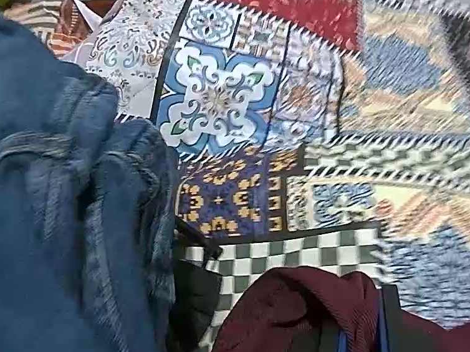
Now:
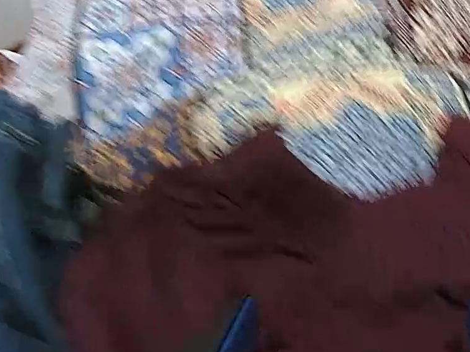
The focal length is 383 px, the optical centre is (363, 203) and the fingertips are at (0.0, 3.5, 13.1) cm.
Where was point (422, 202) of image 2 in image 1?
out of view
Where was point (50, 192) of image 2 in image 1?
[162, 240]
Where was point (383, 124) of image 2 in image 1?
[465, 254]
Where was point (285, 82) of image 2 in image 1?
[383, 178]
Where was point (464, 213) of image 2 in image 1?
out of view
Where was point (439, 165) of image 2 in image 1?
out of view
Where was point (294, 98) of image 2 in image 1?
[391, 199]
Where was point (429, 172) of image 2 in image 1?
out of view
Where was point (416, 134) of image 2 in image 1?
out of view
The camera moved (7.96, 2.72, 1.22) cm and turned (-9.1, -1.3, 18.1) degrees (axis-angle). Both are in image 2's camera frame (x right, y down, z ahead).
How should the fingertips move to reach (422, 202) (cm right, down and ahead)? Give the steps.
Match in image 1: out of view, so can't triangulate
Estimated depth ~ 23.5 cm
Right of the camera = (x - centre x) * depth / focal length = (422 - 363) * 23.5 / 383 = 3.6 cm
Down from the camera = (y - centre y) * depth / focal length = (202 - 203) * 23.5 / 383 = -0.1 cm
Offset = (right, down, depth) - fingertips = (3.6, -0.1, 23.5) - (0.0, 3.5, 13.1) = (3.6, -3.6, 10.4) cm
Is that point where the fingertips would close? no
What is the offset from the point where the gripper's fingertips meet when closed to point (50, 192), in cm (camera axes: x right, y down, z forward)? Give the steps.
Match in image 1: (162, 240)
Lens distortion: too large to triangulate
Estimated depth ~ 15.9 cm
Right of the camera ~ -17.2 cm
Down from the camera ~ -0.6 cm
Offset = (right, down, depth) - fingertips = (-17.2, -0.6, 15.9) - (0.0, 3.5, 13.1) = (-17.2, -4.1, 2.8) cm
Is that point where the fingertips would close? no
